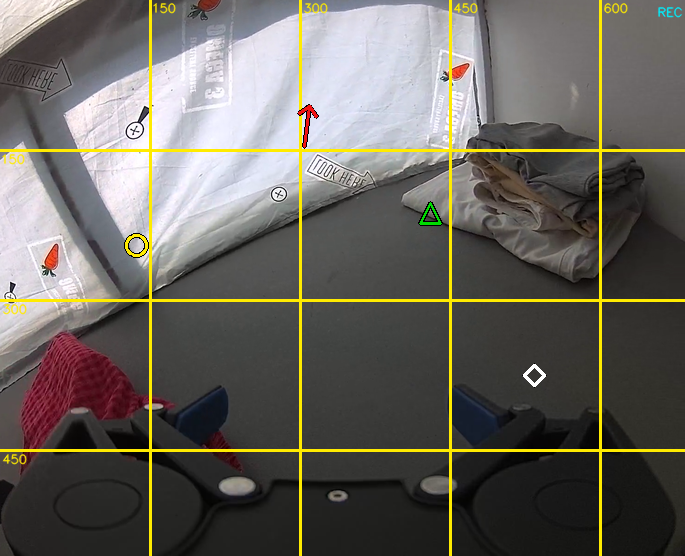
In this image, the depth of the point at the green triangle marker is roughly 553 mm.
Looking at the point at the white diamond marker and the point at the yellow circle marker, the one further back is the point at the yellow circle marker.
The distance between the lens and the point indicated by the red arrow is 553 mm.
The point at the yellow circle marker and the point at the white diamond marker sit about 613 mm from each other.
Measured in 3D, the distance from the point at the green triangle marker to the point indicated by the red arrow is 284 mm.
